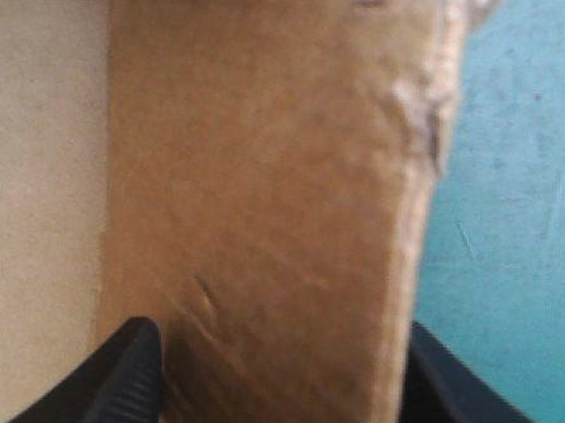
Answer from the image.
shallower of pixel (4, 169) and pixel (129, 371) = Pixel (129, 371).
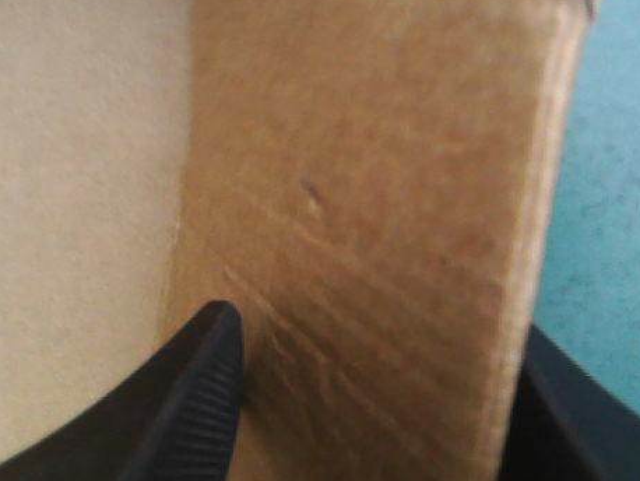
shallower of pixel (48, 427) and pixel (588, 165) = Pixel (588, 165).
